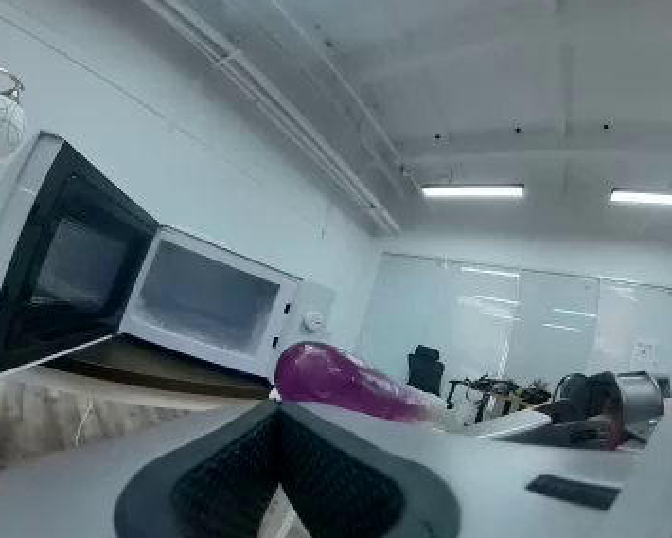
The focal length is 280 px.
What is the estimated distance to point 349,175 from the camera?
3540 millimetres

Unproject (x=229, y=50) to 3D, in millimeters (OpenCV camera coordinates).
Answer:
(-852, -1908, 1964)

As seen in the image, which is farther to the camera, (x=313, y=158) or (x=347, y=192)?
(x=347, y=192)

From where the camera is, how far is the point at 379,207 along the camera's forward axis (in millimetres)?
4176

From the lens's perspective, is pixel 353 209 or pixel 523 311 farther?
pixel 353 209

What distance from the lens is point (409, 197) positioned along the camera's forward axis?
491.1cm

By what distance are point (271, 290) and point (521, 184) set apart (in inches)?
130.64

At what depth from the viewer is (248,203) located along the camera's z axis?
9.769 ft

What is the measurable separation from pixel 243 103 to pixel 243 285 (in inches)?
106.72

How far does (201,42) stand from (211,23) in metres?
0.307

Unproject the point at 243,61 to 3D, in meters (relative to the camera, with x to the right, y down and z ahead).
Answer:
(-0.759, -1.844, 2.070)

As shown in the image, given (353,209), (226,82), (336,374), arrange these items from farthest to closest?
(353,209), (226,82), (336,374)

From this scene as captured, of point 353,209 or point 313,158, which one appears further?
point 353,209

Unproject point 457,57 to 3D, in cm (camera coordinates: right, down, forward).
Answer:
(132.8, -212.8, 248.4)

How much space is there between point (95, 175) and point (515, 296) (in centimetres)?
436.9

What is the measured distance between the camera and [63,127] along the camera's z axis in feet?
4.723

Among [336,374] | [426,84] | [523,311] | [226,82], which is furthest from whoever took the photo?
[523,311]

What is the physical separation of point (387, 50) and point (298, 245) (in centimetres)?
251.1

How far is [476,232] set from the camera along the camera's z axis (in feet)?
13.737

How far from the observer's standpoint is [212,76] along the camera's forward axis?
2.344 meters

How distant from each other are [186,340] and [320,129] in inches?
126.90

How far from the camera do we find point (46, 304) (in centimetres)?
23.4

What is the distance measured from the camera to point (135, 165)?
6.456ft
